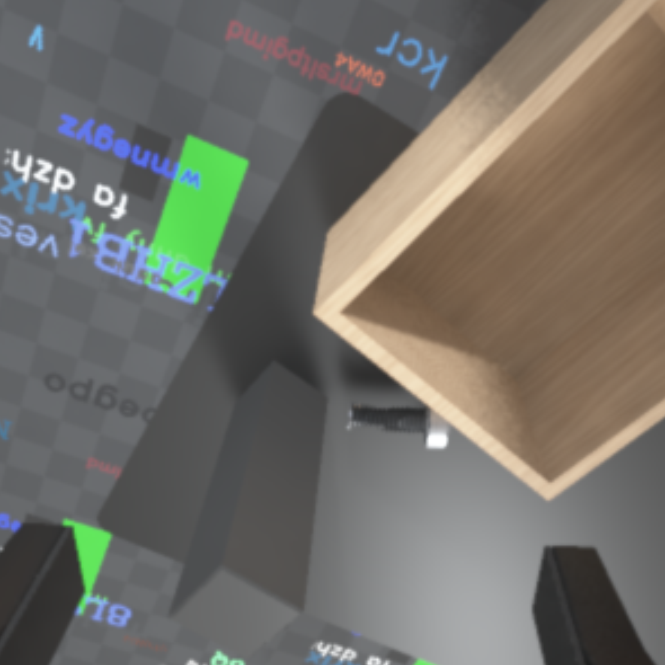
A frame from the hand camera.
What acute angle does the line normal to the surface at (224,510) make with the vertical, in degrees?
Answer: 89°
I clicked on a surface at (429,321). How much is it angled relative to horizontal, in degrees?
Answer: 89°
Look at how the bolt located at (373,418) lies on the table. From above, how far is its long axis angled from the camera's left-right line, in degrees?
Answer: 3°
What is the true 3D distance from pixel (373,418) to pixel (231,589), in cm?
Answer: 11 cm
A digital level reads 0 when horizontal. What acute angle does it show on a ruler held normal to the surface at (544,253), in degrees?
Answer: 90°
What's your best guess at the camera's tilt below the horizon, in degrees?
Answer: 61°
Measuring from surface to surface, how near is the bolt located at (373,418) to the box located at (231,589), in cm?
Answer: 1 cm
